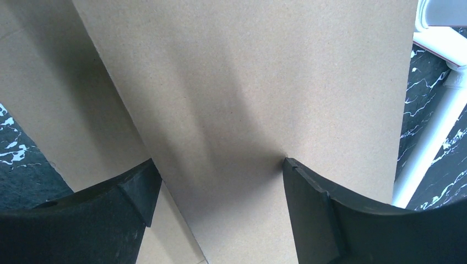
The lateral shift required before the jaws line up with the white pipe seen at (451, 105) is 27.8 cm to the right.
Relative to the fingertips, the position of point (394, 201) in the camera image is lower.
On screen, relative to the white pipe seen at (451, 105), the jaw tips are lower.
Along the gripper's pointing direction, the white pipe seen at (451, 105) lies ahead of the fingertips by 12.8 cm.
